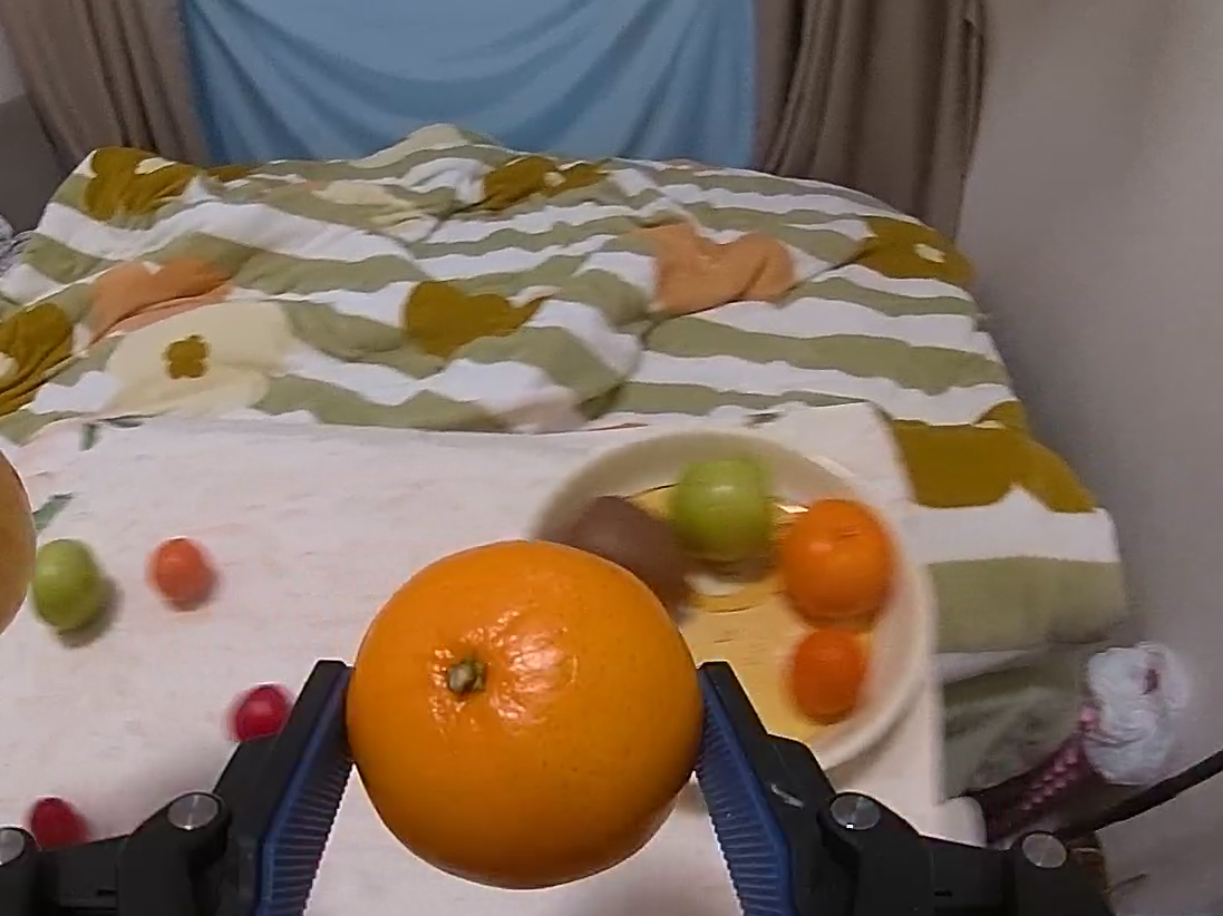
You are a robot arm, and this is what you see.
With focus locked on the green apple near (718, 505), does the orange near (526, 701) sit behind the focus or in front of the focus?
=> In front of the focus
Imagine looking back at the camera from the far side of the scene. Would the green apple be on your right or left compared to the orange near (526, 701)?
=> Left
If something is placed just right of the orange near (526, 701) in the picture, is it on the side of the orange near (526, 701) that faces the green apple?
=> Yes
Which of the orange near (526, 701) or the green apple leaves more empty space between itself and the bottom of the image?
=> The green apple
